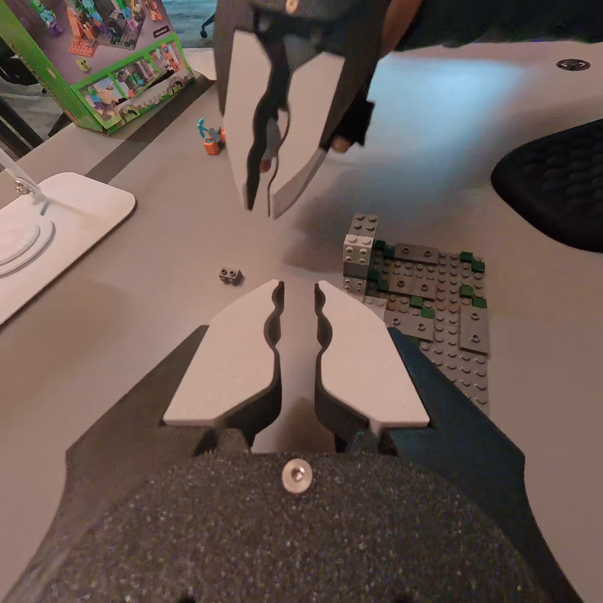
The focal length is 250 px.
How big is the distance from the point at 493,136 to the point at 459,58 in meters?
0.204

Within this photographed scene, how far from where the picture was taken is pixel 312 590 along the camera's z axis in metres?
0.037

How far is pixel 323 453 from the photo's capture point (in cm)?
14.6

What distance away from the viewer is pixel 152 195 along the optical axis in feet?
0.955

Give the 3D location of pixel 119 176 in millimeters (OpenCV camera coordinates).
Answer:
(-230, -159, 320)

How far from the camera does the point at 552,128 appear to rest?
0.873 ft

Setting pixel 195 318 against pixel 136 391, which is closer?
pixel 136 391

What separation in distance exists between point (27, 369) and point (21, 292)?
0.084 metres

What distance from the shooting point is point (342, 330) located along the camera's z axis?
9.2cm

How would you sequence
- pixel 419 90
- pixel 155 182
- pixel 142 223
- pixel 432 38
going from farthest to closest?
pixel 419 90 → pixel 155 182 → pixel 142 223 → pixel 432 38

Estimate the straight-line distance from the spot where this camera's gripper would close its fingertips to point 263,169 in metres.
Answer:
0.116

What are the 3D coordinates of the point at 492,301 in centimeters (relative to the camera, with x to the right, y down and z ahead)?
(13.6, 0.0, 18.0)

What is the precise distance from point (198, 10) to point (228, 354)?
527.4 cm

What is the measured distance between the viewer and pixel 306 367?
0.172 metres

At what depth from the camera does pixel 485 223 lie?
21.5 centimetres

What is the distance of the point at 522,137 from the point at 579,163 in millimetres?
79

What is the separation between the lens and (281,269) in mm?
216

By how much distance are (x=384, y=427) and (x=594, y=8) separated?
1.028 ft

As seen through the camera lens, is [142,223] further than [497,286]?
Yes

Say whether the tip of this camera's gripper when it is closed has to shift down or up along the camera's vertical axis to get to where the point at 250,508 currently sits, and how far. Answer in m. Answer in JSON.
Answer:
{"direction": "down", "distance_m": 0.046}

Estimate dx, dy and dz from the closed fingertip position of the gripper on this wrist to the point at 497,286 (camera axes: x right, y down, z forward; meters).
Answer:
(0.145, -0.002, 0.042)

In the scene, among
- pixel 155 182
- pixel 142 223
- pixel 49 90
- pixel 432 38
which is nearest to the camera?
pixel 432 38

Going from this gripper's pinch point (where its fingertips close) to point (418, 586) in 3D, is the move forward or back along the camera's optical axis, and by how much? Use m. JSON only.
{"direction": "back", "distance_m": 0.106}

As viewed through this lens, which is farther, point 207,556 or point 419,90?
point 419,90

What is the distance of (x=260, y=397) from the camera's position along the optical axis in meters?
0.068

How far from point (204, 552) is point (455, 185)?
29.9 cm

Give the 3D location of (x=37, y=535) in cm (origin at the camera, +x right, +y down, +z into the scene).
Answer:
(-14.8, 13.1, 14.2)
